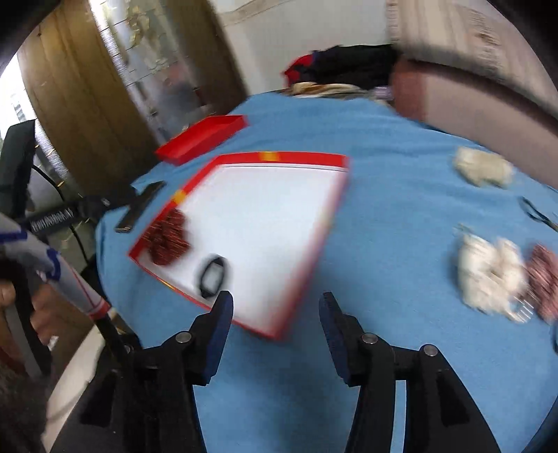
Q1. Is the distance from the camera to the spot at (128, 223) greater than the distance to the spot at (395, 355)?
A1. yes

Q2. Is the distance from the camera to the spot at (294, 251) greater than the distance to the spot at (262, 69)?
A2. no

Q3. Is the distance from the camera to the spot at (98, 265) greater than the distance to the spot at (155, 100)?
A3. no

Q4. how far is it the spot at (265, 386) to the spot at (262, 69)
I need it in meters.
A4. ~1.305 meters

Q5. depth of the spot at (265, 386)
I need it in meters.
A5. ~0.154 meters

